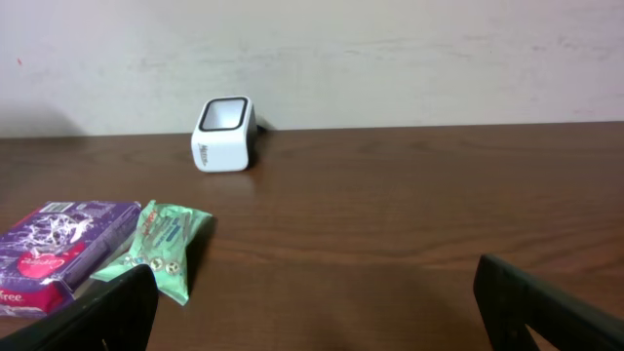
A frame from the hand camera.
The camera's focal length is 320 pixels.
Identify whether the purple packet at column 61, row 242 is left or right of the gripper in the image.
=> Left.
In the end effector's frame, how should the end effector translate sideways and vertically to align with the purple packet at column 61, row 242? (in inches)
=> Left 9.2 in and down 4.3 in.
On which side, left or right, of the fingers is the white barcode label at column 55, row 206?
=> Left.
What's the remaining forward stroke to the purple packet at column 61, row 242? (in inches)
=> 6.7 in.
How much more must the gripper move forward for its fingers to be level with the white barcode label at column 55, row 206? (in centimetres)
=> 23.1 cm.
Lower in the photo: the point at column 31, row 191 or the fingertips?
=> The fingertips.
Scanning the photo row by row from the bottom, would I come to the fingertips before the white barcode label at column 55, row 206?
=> Yes.
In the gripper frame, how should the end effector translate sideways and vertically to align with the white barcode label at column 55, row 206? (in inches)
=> Left 11.3 in and down 4.2 in.
